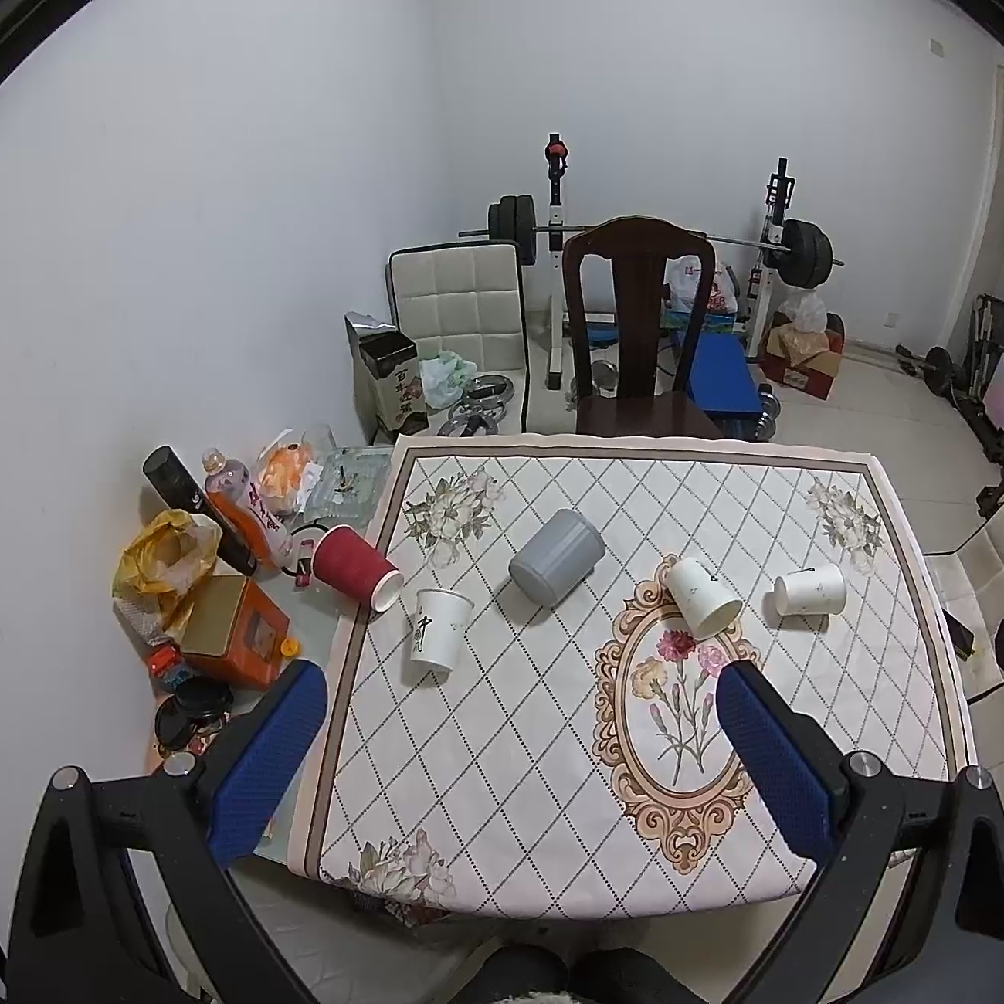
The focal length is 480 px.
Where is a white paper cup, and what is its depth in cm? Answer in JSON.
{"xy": [706, 601], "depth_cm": 52.3}
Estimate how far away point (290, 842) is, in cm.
42.2
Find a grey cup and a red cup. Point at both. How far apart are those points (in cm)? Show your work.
Grey cup: pixel (568, 545), depth ≈ 57.4 cm
Red cup: pixel (350, 566), depth ≈ 58.7 cm
Gap in the image plane ≈ 28.0 cm
Depth gap = 58.7 - 57.4 = 1.3 cm
Straight-line distance = √(gap in the image plane² + depth gap²) = √(28.0² + 1.3²) = 28.0 cm
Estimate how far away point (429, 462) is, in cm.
79.1
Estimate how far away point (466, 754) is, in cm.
49.6
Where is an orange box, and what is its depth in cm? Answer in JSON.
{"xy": [234, 632], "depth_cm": 48.6}
